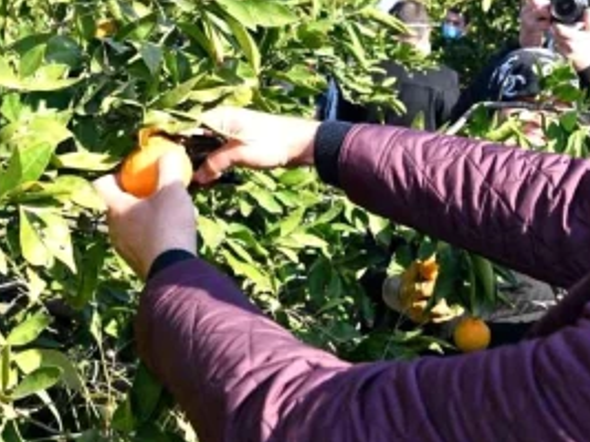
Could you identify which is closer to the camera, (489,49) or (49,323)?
(49,323)

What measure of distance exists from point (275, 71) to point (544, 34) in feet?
5.34

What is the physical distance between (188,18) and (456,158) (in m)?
0.37

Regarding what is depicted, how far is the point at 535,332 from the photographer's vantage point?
92cm

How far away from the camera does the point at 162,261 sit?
1117 mm

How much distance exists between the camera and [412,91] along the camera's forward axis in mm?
3766

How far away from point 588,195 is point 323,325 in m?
0.52

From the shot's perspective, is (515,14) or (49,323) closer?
(49,323)

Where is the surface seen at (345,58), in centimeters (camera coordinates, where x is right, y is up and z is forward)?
(12, 39, 300)

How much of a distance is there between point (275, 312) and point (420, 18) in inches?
118

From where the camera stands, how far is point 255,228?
6.73 ft

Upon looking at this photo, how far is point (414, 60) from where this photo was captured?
11.5ft

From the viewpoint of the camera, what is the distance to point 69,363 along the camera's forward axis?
147 cm

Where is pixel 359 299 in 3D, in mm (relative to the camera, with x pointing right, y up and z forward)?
(101, -122, 1979)

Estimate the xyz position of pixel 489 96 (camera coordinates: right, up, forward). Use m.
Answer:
(0.42, 0.27, 2.66)

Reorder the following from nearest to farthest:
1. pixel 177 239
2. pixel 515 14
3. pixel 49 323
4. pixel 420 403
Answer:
pixel 420 403 → pixel 177 239 → pixel 49 323 → pixel 515 14

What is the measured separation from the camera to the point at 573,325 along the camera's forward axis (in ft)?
2.71

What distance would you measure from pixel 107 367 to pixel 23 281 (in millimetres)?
219

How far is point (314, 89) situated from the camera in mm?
2206

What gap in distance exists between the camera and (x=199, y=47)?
1512 mm

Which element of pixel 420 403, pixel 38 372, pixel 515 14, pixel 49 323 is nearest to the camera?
pixel 420 403

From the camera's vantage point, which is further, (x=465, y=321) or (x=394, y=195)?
(x=465, y=321)

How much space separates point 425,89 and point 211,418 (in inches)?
117
